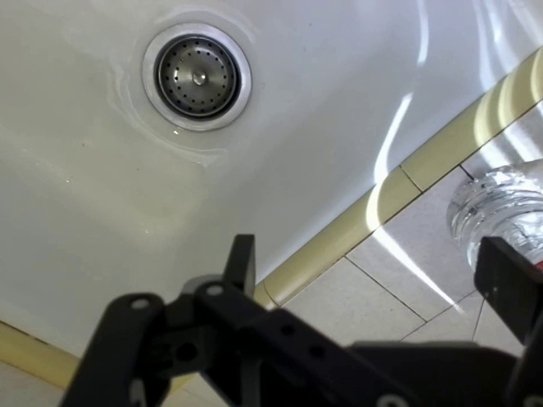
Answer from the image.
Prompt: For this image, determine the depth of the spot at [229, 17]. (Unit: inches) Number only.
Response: 16.1

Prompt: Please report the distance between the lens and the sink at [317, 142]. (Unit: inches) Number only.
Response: 16.9

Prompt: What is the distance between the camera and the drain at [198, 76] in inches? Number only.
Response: 17.5

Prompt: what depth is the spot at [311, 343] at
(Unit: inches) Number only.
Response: 3.4

